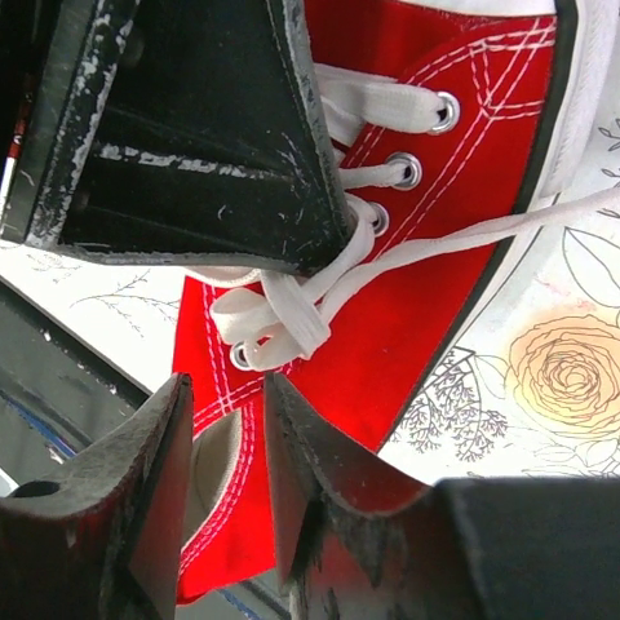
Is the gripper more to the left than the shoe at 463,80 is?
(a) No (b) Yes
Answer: b
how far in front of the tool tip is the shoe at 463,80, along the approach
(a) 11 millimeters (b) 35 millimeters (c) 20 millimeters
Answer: b
